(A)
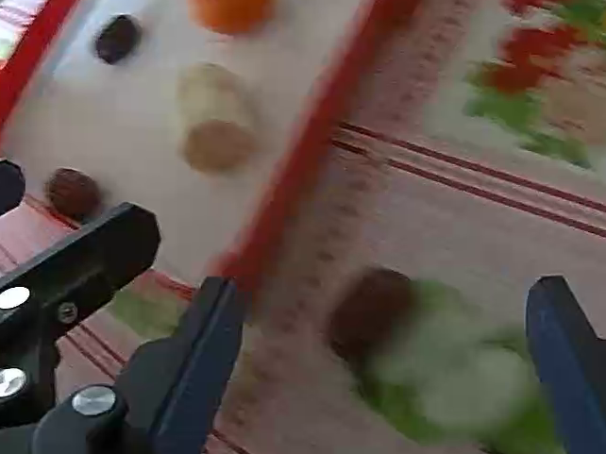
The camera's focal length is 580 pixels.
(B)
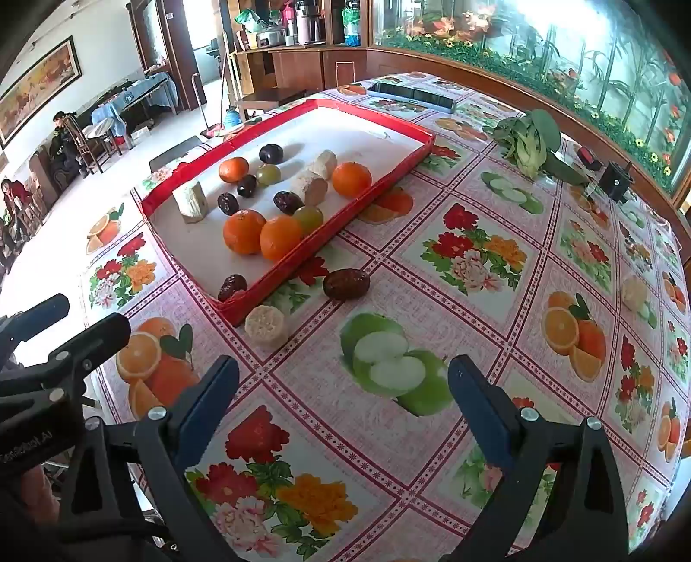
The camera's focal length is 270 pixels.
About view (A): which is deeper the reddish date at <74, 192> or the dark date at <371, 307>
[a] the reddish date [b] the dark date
[a]
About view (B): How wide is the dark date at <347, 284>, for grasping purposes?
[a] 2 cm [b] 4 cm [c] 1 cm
[a]
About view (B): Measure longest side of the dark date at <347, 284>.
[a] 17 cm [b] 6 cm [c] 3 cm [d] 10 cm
[c]
